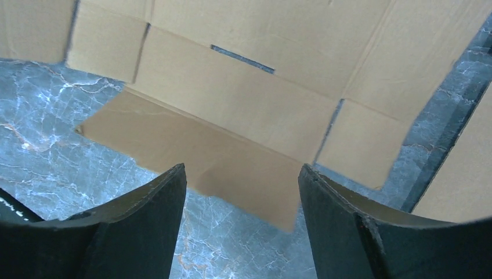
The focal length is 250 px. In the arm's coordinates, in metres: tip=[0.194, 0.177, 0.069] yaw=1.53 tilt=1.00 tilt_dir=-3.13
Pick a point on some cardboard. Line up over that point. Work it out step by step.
Cardboard: at (458, 188)
Where the gripper would land: (247, 168)
Gap right in the picture ~ 0.160 m
Gap up in the picture ~ -0.014 m
Picture right, in the arm's axes = (cos(yaw), sin(yaw)) = (cos(1.53), sin(1.53)) = (0.041, 0.999)
Picture up, in the arm's axes = (-sin(yaw), cos(yaw)) = (-0.999, 0.041)
Move = gap right * picture right + gap up * picture up = 0.160 * (0.041, 0.999) + (-0.014) * (-0.999, 0.041) = (0.021, 0.159) m
Goal = tip + move = (0.194, 0.177) + (0.021, 0.159) = (0.215, 0.336) m
Length of the move = sqrt(0.021**2 + 0.159**2) = 0.160 m
Lined up before moving (within 0.02 m)? 0.160 >= 0.02, so no
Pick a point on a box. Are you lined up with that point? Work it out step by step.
Box: at (217, 114)
Where the gripper would land: (247, 168)
Gap right in the picture ~ -0.026 m
Gap up in the picture ~ 0.045 m
Picture right, in the arm's axes = (cos(yaw), sin(yaw)) = (cos(1.53), sin(1.53)) = (0.041, 0.999)
Picture up, in the arm's axes = (-sin(yaw), cos(yaw)) = (-0.999, 0.041)
Move = gap right * picture right + gap up * picture up = -0.026 * (0.041, 0.999) + 0.045 * (-0.999, 0.041) = (-0.046, -0.024) m
Goal = tip + move = (0.194, 0.177) + (-0.046, -0.024) = (0.148, 0.153) m
Length of the move = sqrt((-0.046)**2 + (-0.024)**2) = 0.052 m
Lined up (within 0.02 m)? 0.052 >= 0.02, so no
